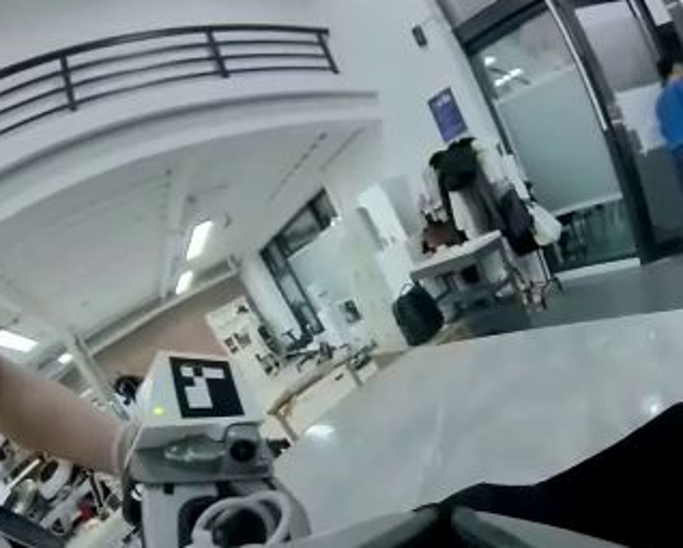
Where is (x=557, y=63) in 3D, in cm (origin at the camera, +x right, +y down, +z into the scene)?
(164.0, -192.9, 225.7)

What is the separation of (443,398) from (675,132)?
111.09 inches

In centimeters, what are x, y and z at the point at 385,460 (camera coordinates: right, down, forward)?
(4.8, 25.0, 39.2)

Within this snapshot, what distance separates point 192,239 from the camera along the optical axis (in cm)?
421.7

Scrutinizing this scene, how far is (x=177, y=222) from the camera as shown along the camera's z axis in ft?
13.169

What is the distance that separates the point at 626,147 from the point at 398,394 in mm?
2916

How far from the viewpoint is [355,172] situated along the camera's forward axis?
13.459 ft

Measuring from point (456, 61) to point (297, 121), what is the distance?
1.482m

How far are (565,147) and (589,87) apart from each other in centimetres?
55.8

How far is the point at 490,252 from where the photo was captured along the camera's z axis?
208.3 cm

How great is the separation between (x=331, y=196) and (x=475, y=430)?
14.584 feet

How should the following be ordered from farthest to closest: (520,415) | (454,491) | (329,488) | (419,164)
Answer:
1. (419,164)
2. (329,488)
3. (520,415)
4. (454,491)

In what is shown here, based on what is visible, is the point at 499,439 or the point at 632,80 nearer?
the point at 499,439

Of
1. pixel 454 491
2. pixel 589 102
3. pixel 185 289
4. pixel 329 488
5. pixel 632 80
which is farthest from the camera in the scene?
pixel 185 289

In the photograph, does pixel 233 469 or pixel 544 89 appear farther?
pixel 544 89

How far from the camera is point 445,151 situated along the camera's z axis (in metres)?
2.800

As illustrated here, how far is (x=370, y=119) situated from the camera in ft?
11.274

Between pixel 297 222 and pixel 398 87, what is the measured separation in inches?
112.39

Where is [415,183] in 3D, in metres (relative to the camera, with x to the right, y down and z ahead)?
(0.742, -0.977, 3.458)

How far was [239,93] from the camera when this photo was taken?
264.7cm

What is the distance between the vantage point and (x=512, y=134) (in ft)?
9.154

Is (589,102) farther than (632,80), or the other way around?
(589,102)

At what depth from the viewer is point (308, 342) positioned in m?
5.535
